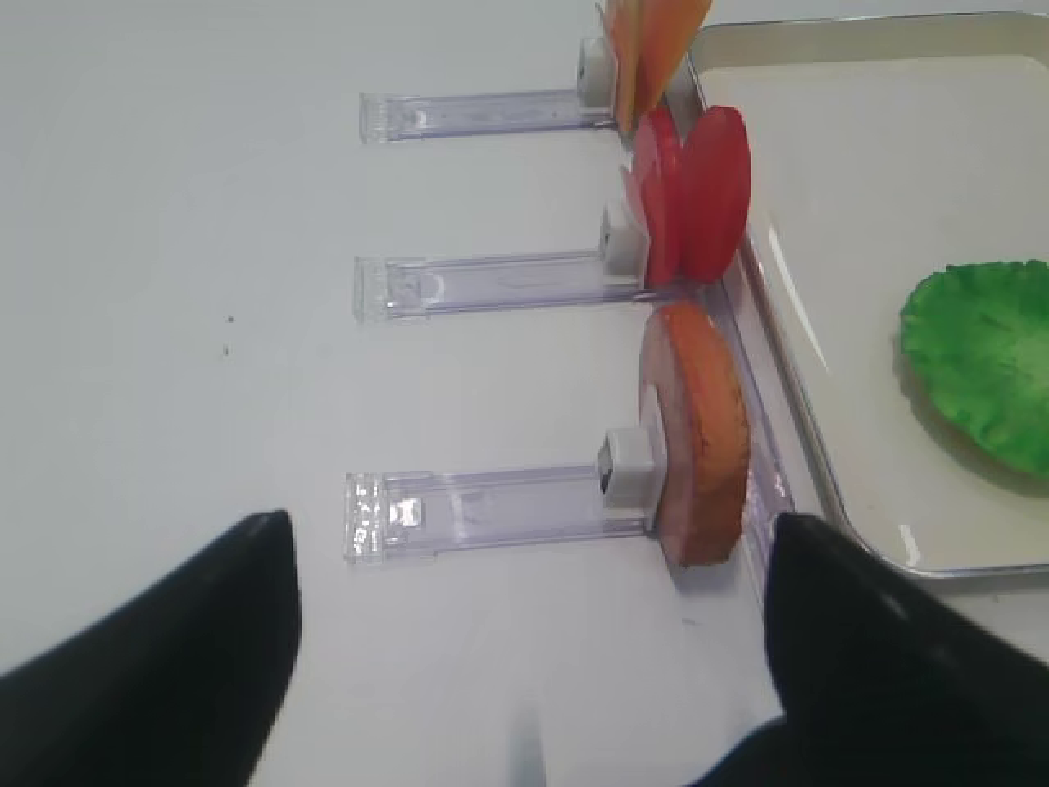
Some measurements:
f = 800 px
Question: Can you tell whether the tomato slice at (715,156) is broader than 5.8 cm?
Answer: No

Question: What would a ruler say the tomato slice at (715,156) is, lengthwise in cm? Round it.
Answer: I'd guess 8 cm.

